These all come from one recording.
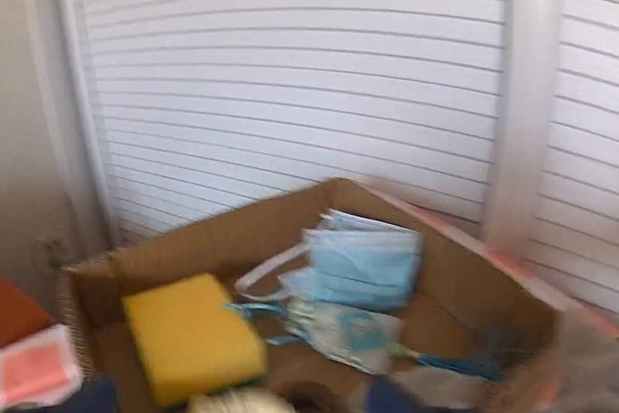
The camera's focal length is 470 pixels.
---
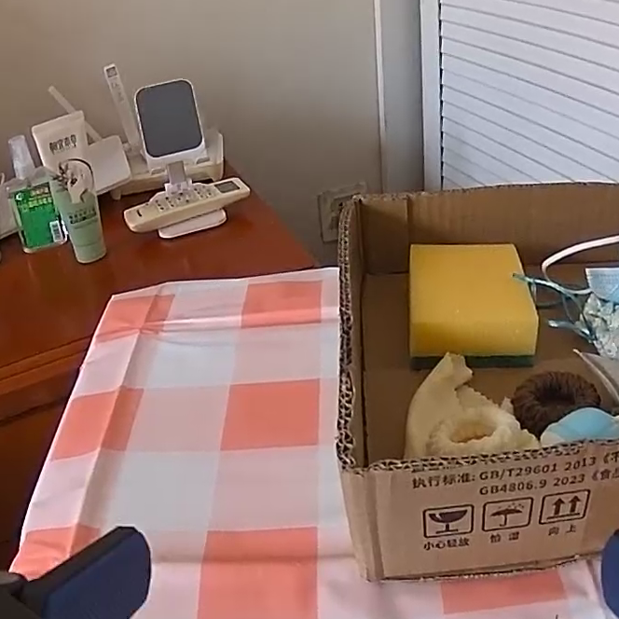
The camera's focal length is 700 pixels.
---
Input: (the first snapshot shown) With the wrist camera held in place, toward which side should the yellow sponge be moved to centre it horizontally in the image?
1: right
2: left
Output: 1: right
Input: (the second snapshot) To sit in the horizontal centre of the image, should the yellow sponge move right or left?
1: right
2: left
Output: 2: left
